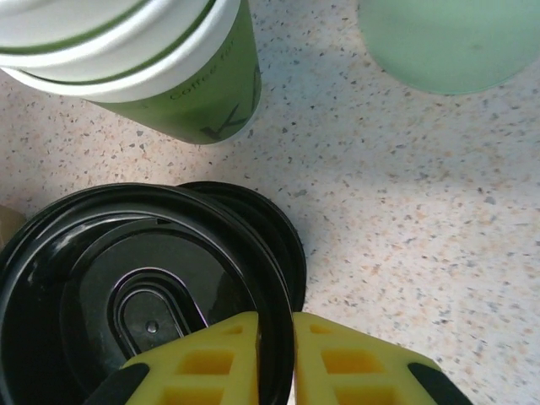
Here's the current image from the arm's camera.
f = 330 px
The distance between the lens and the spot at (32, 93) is 22.2 cm.
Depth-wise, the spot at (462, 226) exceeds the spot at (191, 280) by 7.2 cm.
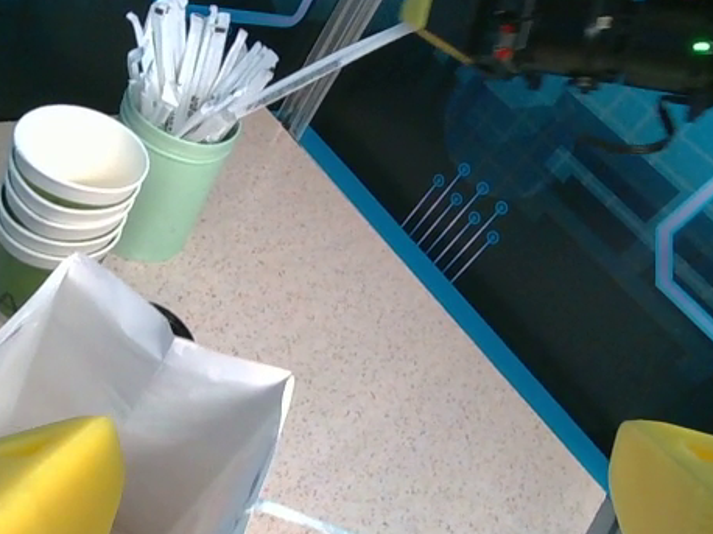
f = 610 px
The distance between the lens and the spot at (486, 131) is 78.4 cm.
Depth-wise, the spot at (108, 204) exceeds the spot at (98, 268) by 15.9 cm.
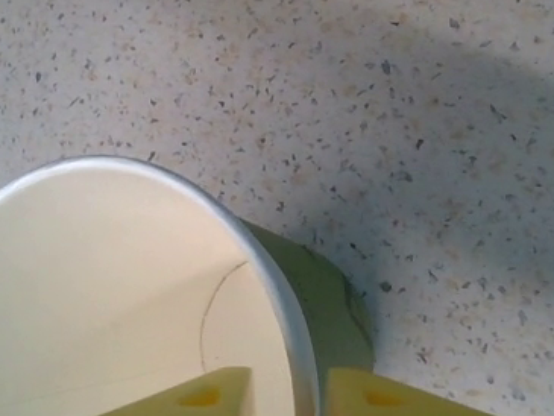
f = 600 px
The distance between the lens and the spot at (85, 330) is 15.6 cm.
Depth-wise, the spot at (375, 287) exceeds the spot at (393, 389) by 11.5 cm.
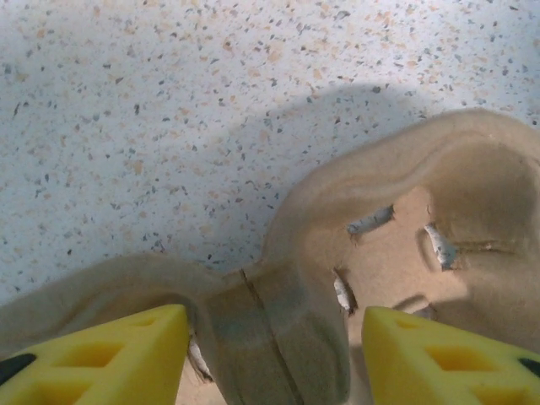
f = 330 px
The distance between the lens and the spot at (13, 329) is 12.5 cm.
